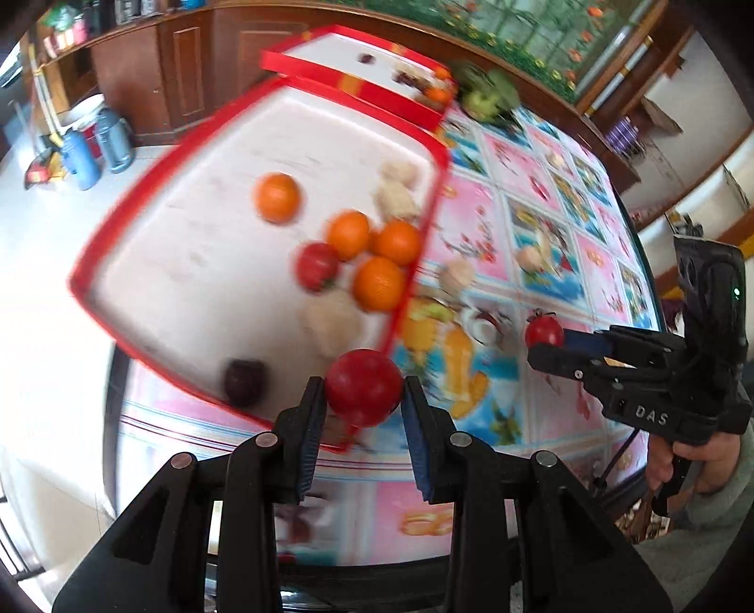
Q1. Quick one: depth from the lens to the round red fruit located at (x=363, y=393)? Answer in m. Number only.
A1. 0.106

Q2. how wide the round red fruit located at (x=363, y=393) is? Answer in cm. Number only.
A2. 3.1

